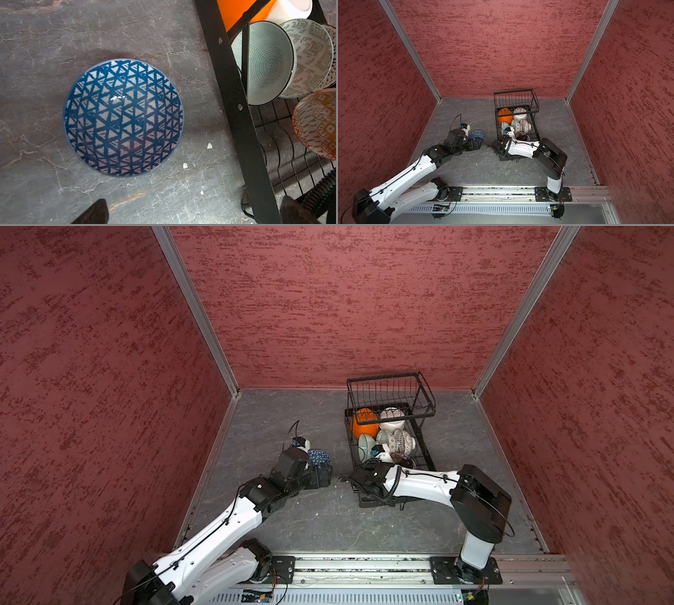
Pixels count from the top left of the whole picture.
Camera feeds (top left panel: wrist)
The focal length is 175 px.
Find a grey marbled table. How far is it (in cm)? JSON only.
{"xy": [15, 34], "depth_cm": 20.5}
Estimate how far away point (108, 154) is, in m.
0.19
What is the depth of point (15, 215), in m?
0.17
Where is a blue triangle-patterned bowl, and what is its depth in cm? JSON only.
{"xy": [122, 117], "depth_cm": 22.2}
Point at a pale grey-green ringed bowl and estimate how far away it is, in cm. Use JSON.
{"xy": [264, 64], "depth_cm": 26.3}
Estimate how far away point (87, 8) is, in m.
0.24
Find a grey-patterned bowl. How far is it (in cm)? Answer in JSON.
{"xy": [310, 56], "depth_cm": 30.0}
